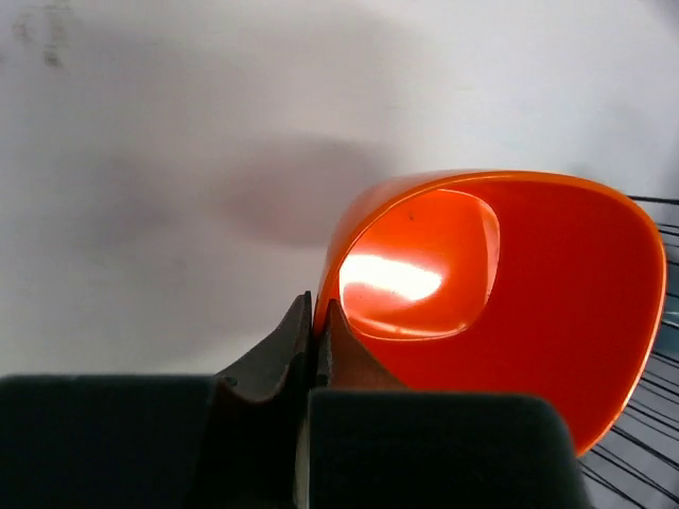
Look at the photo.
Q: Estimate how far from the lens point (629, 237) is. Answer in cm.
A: About 15.1 cm
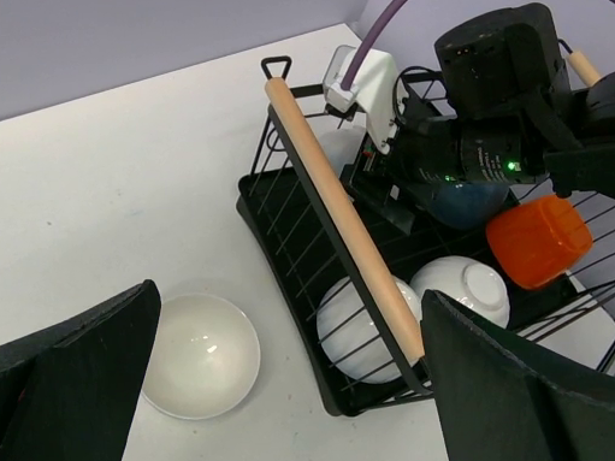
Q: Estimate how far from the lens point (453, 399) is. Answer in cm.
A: About 11.5 cm
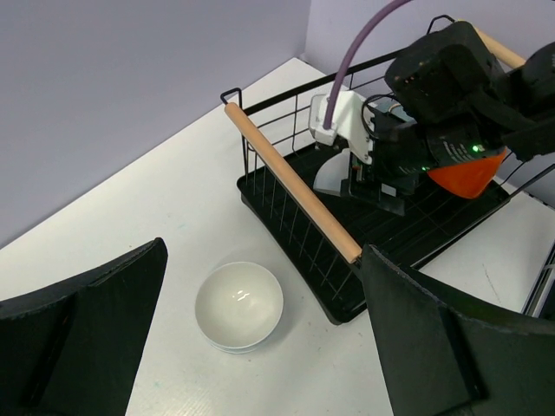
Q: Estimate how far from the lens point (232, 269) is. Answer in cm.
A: About 47.9 cm
